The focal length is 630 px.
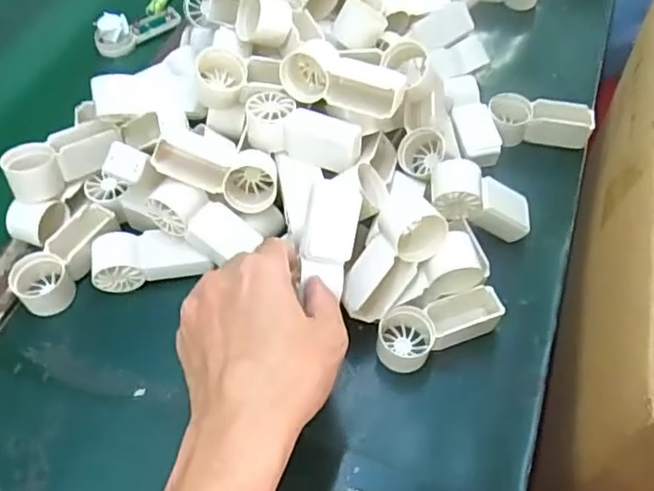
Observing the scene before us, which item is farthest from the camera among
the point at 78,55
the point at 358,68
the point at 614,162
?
the point at 78,55

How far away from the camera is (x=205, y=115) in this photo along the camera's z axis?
1.730ft

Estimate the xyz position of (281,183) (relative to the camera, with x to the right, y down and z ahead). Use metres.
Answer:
(-0.036, -0.048, 0.490)

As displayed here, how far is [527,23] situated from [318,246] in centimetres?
44.3

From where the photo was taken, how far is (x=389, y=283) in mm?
445

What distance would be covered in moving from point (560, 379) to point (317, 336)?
309 millimetres

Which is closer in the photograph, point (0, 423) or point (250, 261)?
point (250, 261)

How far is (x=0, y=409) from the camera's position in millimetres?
452

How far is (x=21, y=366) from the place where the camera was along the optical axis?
47.2cm

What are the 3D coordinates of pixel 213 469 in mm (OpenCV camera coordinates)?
(-52, 103, 288)

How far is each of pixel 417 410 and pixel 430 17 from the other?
389 millimetres

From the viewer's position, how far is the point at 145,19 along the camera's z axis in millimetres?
702

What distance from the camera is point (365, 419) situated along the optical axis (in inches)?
17.56

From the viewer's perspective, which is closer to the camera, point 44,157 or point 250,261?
point 250,261

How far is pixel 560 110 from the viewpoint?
578 mm

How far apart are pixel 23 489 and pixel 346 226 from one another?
28.0 cm

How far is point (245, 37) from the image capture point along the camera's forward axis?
52.9 cm

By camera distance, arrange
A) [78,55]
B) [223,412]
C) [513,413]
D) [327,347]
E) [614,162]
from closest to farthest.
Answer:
[223,412], [327,347], [513,413], [614,162], [78,55]

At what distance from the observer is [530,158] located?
58.6 centimetres

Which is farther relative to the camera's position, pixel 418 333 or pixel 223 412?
pixel 418 333

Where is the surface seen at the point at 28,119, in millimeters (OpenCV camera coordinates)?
(-296, -125, 623)

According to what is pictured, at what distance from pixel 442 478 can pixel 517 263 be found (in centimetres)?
19.1

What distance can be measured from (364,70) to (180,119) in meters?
0.155
